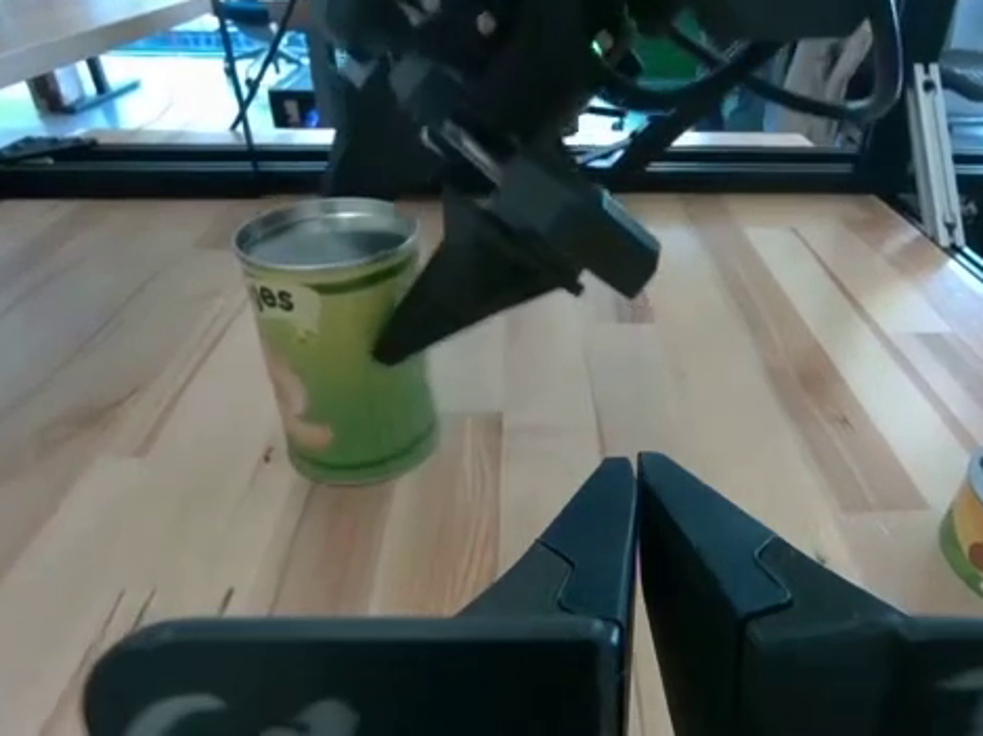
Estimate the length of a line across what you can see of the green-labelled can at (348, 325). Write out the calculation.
Real size ~ 11.2 cm
Opposite edges: (316, 199), (387, 473)
Size in pixels = sqrt((387 - 316)**2 + (473 - 199)**2) = 283 px
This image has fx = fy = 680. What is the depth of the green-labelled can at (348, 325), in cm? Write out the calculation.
Distance = focal length * real size / size in pixels = 680 * 11.2 / 283 = 26.9 cm
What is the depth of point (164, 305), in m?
0.40
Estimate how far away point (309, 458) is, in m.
0.28
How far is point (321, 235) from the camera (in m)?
0.26
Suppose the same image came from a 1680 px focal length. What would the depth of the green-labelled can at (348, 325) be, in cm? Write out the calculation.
Distance = focal length * real size / size in pixels = 1680 * 11.2 / 283 = 66.5 cm
